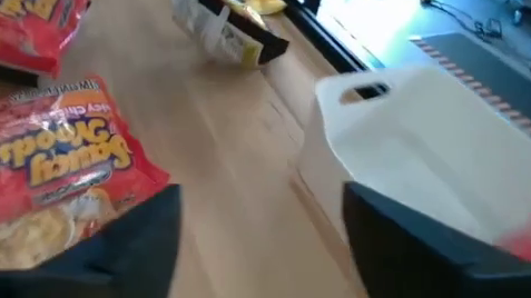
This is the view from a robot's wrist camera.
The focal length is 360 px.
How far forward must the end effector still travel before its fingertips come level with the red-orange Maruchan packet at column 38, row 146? 13.2 cm
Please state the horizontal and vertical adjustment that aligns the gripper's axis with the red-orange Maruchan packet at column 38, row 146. left: 14.3 cm; down: 3.8 cm
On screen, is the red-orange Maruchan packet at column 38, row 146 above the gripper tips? yes
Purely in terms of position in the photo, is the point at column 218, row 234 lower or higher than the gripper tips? lower
